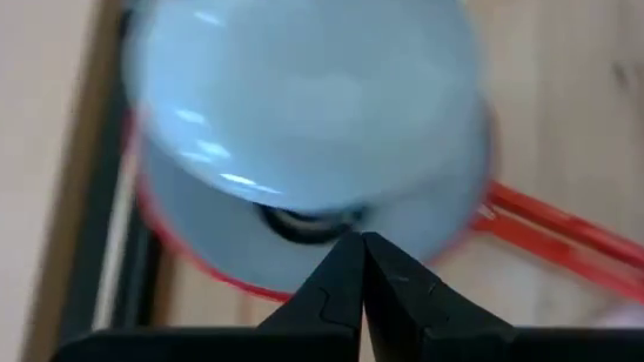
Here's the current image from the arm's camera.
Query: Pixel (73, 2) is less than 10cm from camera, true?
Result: Nope.
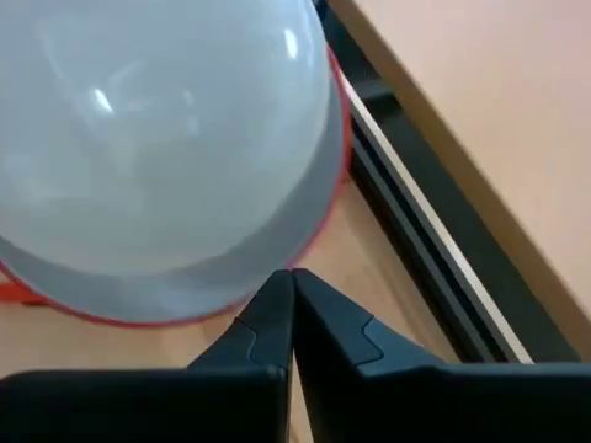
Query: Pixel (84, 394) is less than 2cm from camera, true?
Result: Nope.
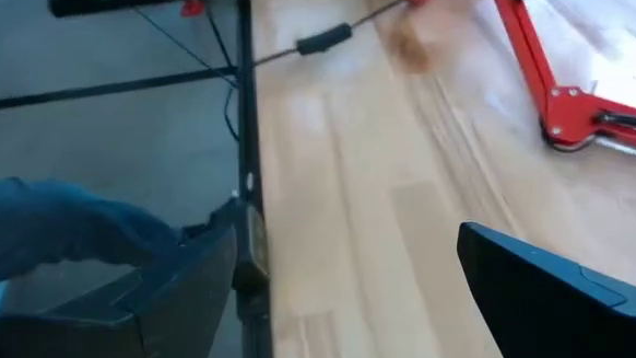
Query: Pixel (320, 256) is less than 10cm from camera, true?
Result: Nope.
